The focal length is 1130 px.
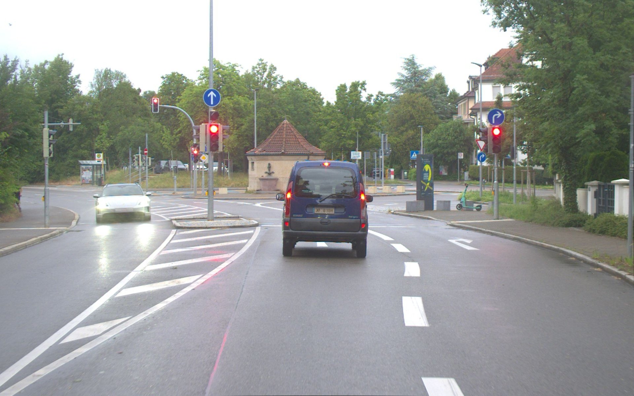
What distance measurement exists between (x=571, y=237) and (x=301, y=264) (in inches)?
413

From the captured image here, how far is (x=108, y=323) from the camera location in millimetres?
11976

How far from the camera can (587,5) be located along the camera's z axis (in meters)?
30.9

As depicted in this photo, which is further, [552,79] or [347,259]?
[552,79]

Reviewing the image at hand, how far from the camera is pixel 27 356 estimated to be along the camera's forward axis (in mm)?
9801

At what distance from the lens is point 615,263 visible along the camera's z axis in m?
19.4

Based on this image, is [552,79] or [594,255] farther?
[552,79]

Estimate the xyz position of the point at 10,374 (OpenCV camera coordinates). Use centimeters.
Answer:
(-243, 143, 901)

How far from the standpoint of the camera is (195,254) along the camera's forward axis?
72.7 feet

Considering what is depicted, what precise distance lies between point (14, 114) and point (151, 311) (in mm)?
32786

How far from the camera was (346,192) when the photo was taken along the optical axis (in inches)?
820

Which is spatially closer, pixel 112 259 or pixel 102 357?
pixel 102 357

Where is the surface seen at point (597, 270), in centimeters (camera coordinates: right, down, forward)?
(470, 127, 1883)

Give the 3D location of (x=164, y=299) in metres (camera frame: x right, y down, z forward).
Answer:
(-1.88, 1.32, 14.16)

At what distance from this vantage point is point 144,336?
10784mm

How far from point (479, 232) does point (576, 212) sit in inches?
155

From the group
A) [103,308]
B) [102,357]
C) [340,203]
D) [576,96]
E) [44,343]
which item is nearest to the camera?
[102,357]

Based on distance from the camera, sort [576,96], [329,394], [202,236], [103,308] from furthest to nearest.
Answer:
[576,96] > [202,236] > [103,308] > [329,394]

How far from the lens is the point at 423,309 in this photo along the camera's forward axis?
13263 mm

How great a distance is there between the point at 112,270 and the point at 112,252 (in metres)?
4.63

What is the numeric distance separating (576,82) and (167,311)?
22.7 meters

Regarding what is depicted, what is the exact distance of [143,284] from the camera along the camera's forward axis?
16.1m

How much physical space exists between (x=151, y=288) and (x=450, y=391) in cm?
807
